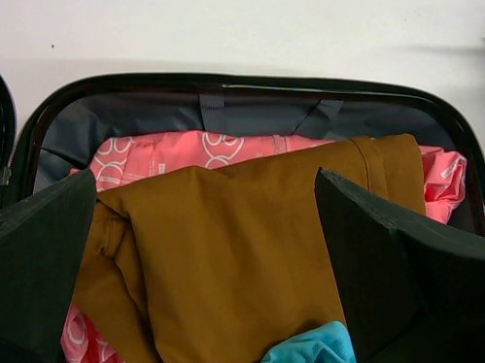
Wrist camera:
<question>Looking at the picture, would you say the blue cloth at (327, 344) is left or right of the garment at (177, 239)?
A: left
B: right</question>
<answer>B</answer>
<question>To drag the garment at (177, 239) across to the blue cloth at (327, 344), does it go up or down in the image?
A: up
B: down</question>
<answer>B</answer>
